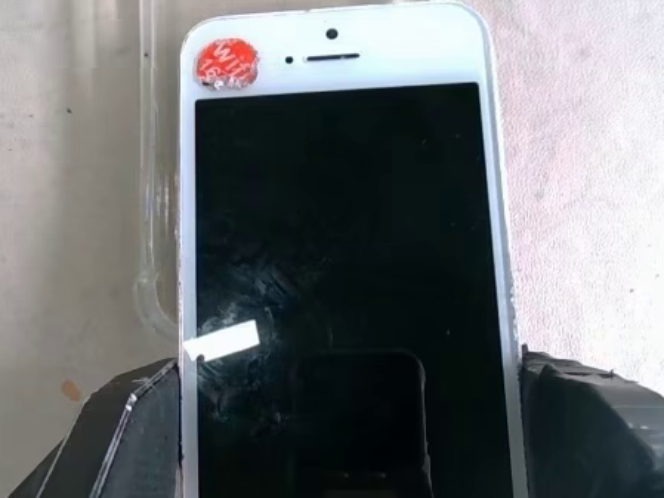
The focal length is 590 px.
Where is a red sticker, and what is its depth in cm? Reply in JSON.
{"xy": [227, 65], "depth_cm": 10.5}
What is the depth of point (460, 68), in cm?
10.2
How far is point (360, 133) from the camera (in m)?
0.101
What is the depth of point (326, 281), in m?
0.098
